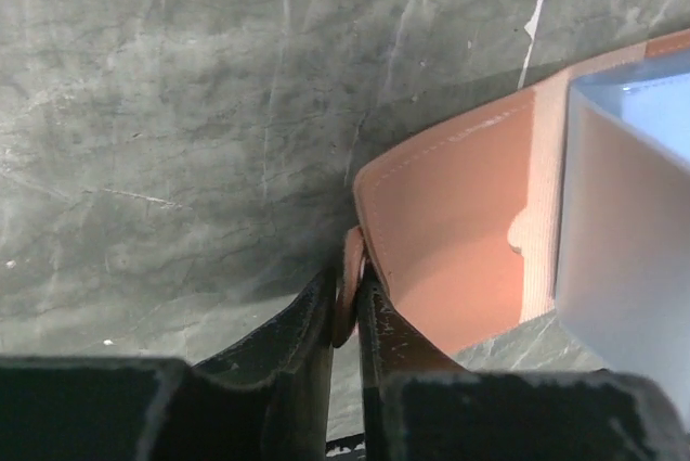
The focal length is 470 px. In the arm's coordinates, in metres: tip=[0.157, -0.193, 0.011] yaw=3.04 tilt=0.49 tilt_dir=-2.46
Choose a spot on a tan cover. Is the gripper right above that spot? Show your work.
Tan cover: pixel (458, 192)
Where the gripper would land: (343, 271)
Gap right in the picture ≈ 0.037 m
Gap up in the picture ≈ 0.025 m
Picture right, in the arm's axes = (cos(yaw), sin(yaw)) = (cos(3.04), sin(3.04)) = (-0.995, 0.101)
Picture up, in the arm's axes = (-sin(yaw), cos(yaw)) = (-0.101, -0.995)
Move = gap right × picture right + gap up × picture up = 0.037 × (-0.995, 0.101) + 0.025 × (-0.101, -0.995) = (-0.039, -0.021) m
New position = tip + move = (0.157, -0.193) + (-0.039, -0.021) = (0.118, -0.214) m
Length of the move = √((-0.039)² + (-0.021)²) = 0.044 m
Lined up (within 0.02 m)? 0.044 ≥ 0.02, so no
